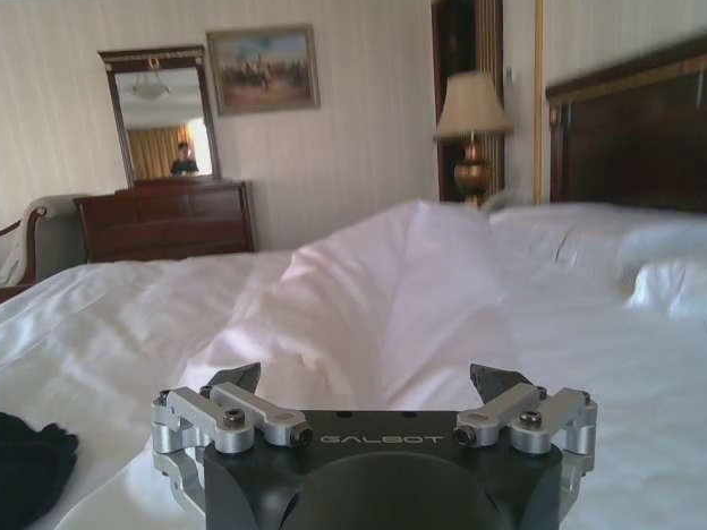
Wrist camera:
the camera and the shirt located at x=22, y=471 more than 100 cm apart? no
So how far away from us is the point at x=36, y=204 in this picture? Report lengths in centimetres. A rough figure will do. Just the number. 274
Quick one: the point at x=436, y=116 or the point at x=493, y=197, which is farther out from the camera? point at x=436, y=116
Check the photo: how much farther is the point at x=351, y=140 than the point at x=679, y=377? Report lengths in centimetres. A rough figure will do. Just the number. 300
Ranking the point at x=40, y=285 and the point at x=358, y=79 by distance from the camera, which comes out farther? point at x=358, y=79
